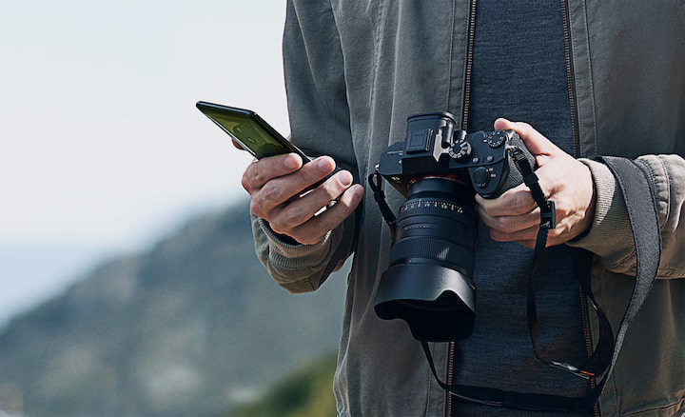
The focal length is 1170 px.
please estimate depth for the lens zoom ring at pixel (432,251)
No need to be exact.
986 mm.
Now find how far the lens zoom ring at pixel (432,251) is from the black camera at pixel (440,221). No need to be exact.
28 mm.
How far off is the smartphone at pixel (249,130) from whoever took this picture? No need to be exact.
1036 mm.
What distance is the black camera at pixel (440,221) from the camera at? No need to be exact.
996 mm.
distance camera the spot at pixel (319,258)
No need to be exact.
1149 mm.
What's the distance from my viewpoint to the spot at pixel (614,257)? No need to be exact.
1016 mm.
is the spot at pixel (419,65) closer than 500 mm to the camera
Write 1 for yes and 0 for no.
0
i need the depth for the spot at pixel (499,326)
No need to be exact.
1077 mm.
